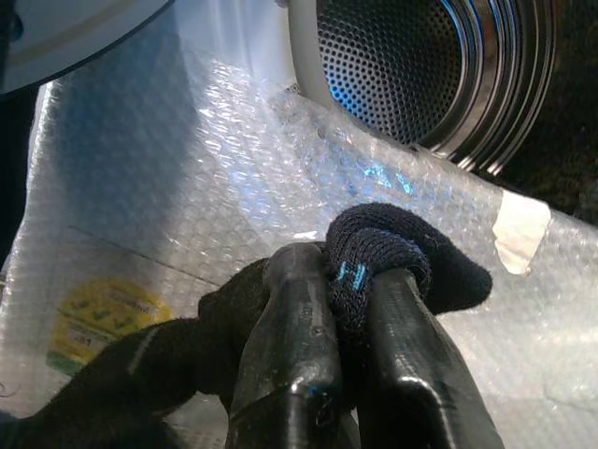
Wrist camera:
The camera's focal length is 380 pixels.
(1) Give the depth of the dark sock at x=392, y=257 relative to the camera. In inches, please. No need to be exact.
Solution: I'd say 3 in.
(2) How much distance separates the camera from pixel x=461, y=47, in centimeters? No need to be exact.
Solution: It's roughly 71 cm from the lens.
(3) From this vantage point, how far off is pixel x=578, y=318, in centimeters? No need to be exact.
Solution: Close to 25 cm.
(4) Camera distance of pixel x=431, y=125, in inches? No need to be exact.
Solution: 29 in or so.
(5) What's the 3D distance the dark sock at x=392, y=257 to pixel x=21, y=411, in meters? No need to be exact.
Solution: Roughly 0.28 m.
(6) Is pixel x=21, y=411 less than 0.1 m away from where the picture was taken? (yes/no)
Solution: no
